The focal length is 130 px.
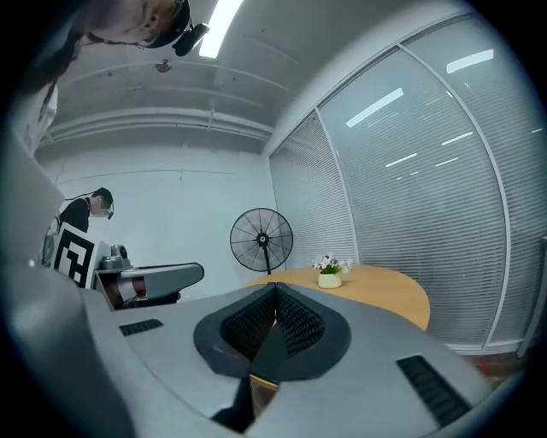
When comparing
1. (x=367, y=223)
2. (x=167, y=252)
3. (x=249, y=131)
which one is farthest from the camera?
(x=249, y=131)

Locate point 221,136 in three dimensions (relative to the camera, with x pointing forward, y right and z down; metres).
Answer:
(2.083, -1.025, -1.513)

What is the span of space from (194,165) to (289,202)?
5.175 ft

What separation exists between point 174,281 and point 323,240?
133.2 centimetres

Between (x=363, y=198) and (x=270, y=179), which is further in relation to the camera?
(x=270, y=179)

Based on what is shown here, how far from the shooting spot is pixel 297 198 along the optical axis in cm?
161.6

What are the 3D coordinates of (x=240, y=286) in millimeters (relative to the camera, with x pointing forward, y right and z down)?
(1699, -518, 1000)

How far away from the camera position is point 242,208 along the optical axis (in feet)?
6.437

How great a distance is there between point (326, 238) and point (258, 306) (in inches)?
51.15

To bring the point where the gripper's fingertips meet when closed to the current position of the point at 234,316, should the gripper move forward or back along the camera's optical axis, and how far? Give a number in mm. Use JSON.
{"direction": "back", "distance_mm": 45}

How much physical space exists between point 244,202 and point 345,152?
60.77 inches

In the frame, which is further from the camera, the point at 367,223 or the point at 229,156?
the point at 229,156

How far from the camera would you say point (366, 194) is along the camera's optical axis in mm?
909

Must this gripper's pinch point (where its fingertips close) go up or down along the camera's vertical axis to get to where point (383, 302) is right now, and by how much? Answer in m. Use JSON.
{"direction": "down", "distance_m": 0.271}

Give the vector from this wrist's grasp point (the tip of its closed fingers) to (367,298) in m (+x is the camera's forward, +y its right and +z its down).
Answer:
(0.306, 0.379, 0.284)

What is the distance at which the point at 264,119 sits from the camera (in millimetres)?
2229

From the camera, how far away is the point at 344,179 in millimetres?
1066

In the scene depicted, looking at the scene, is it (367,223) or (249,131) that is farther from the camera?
(249,131)

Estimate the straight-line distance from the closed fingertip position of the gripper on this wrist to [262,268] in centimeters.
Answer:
161.8

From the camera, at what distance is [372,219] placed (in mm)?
873

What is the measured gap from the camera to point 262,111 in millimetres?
2140

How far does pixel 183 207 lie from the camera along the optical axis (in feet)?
5.116

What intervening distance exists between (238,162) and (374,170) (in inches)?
79.88

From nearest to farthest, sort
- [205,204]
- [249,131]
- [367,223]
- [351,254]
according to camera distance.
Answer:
[367,223] < [351,254] < [205,204] < [249,131]

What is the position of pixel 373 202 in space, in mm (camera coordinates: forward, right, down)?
(864, 752, -115)

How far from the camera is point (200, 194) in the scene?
67.24 inches

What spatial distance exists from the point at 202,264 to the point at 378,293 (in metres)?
1.835
